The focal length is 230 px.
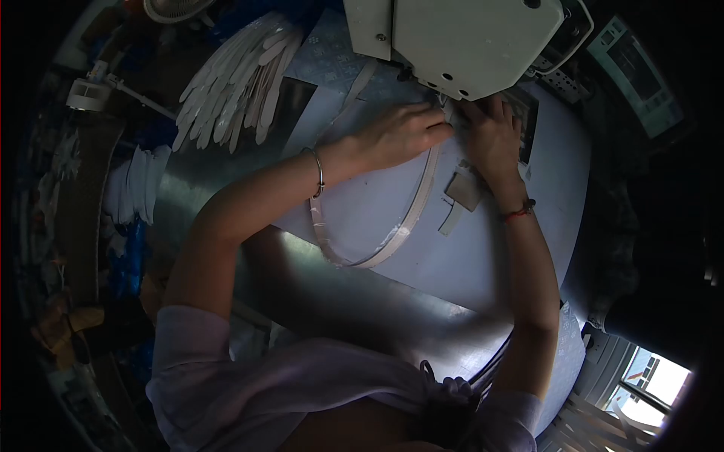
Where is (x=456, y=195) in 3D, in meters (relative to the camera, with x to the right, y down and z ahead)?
(0.122, -0.041, 0.304)

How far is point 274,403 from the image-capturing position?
0.490 feet

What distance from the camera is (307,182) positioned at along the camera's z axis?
0.26m

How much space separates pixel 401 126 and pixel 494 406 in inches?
13.55

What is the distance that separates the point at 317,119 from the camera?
0.30 meters

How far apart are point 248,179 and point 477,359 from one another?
428 mm

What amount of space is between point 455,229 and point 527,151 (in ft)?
0.59

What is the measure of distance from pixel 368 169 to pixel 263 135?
182 mm

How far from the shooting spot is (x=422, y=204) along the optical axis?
22.8cm

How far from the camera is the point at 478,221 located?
30.4 centimetres

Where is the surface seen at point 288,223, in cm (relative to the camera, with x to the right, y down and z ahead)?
(-10.8, -0.3, 30.6)

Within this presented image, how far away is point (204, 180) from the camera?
1.067 feet

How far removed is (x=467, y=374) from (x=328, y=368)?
251mm

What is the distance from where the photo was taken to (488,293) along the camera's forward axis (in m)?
0.31

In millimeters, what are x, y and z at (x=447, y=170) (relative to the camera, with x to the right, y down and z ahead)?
(111, -76, 306)

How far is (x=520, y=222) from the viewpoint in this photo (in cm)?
24.5

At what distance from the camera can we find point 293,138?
30.9cm

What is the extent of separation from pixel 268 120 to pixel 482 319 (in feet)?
1.51
